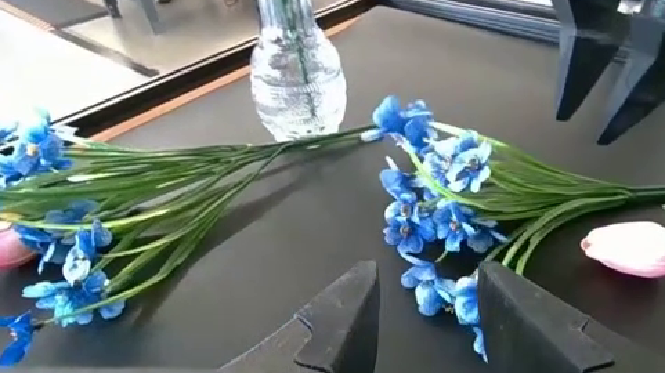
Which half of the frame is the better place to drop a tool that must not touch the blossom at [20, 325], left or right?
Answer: right
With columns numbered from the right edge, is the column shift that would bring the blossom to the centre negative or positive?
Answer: negative
